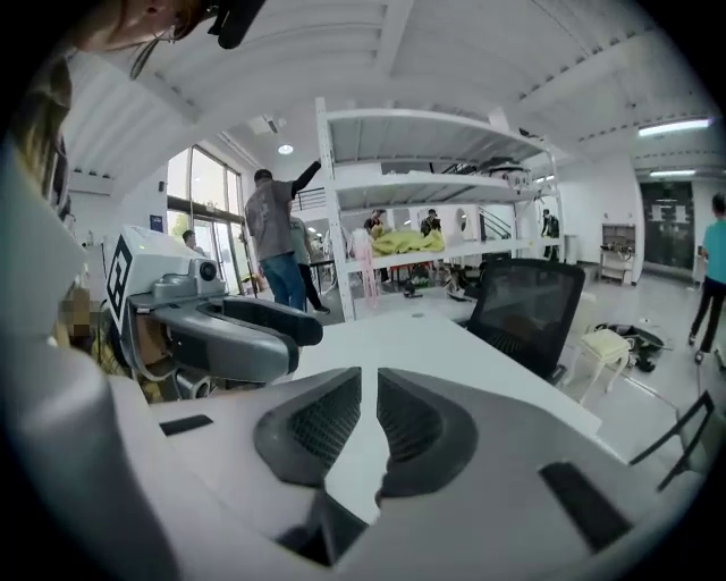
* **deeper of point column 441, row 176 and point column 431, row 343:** Point column 441, row 176.
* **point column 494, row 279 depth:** 742mm.
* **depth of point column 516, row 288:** 616mm.
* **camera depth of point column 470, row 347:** 467mm.
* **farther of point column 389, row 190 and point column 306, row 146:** Point column 306, row 146.
